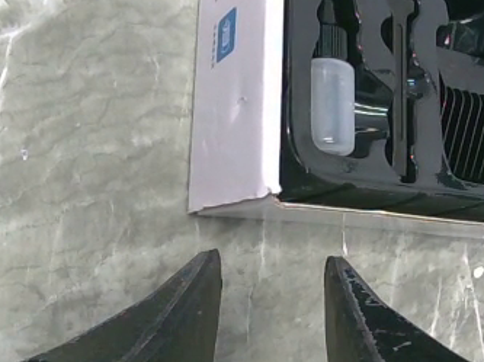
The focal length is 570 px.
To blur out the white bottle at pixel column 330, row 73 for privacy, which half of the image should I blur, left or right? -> Right.
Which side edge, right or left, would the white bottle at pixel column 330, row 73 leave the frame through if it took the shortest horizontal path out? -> Right.
